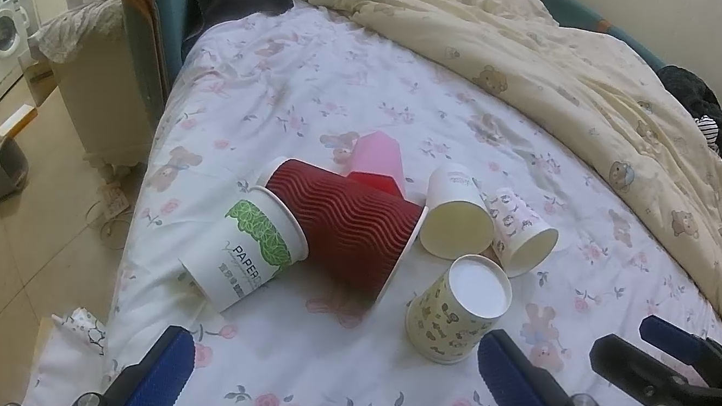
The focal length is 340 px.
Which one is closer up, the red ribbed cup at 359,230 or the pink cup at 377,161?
red ribbed cup
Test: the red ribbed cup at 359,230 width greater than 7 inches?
Nope
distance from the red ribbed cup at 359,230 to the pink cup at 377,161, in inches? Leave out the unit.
3.8
